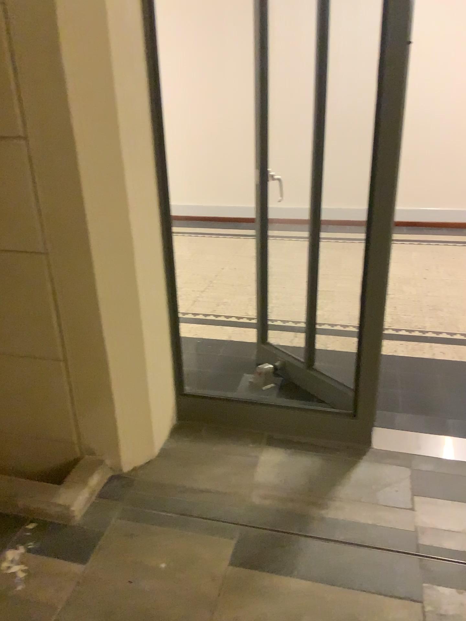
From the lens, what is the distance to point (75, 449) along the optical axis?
2156mm

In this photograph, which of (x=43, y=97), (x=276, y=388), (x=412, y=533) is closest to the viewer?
(x=43, y=97)

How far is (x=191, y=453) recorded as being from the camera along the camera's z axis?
2.21m

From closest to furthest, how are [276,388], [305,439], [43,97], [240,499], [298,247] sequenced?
1. [43,97]
2. [240,499]
3. [305,439]
4. [276,388]
5. [298,247]

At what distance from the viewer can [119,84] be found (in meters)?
1.66

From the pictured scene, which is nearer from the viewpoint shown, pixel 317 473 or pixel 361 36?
pixel 361 36

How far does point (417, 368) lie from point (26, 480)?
6.60ft

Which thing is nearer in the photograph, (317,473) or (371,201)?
(371,201)

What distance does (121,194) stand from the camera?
1.78m

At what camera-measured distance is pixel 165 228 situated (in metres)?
2.06

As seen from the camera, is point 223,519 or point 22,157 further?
point 223,519

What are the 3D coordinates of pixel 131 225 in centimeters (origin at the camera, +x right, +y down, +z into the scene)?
(-36, -28, 182)

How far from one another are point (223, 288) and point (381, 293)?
2311mm

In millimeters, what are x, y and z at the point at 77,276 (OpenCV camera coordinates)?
(-549, -97, 1833)

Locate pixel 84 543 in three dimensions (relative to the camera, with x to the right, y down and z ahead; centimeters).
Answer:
(-51, 83, 178)

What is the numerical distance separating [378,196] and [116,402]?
4.11 feet

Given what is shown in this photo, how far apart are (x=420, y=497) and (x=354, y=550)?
1.24ft

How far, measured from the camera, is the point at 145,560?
1708 millimetres

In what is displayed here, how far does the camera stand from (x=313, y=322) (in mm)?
2508

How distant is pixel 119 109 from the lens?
169 cm

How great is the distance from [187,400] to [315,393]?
2.03 ft

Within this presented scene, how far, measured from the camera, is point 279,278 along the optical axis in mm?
3289

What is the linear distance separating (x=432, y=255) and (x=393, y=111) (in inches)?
129
